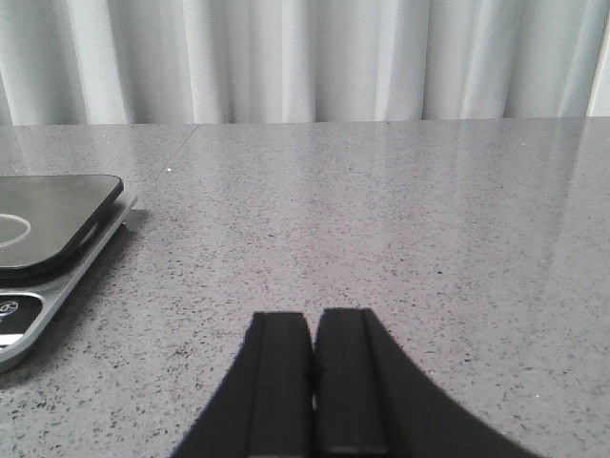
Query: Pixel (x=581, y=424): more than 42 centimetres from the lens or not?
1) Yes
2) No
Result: 2
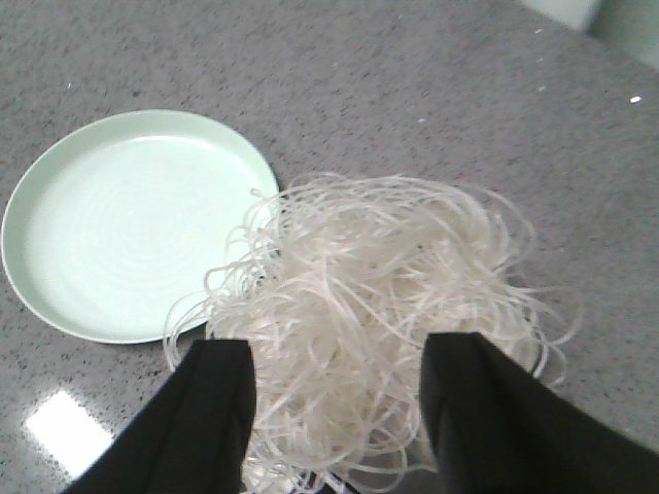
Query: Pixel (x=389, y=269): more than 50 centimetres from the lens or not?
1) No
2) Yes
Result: 1
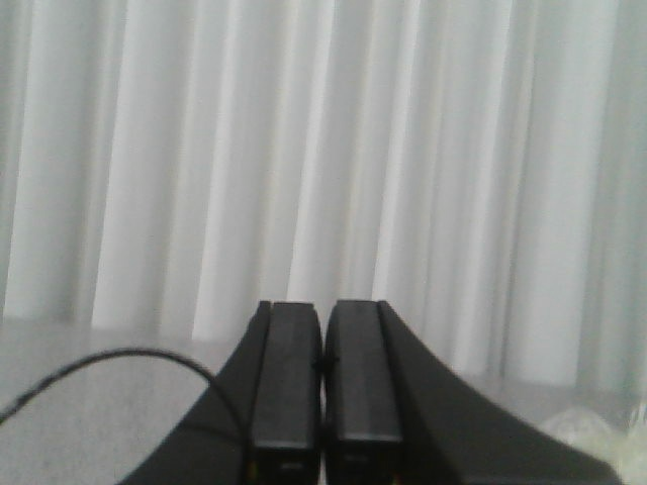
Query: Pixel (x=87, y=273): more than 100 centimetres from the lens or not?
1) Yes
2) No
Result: 2
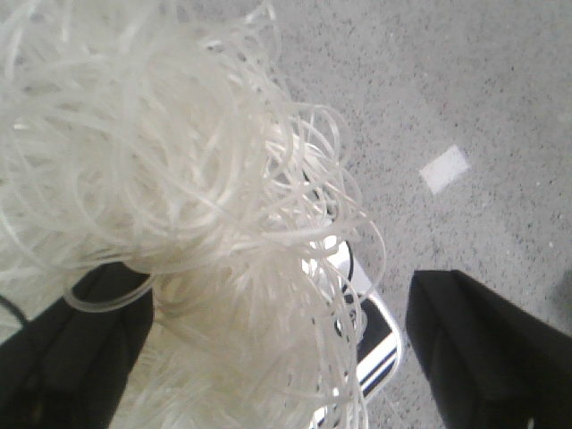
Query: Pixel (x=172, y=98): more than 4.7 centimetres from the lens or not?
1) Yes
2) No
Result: 1
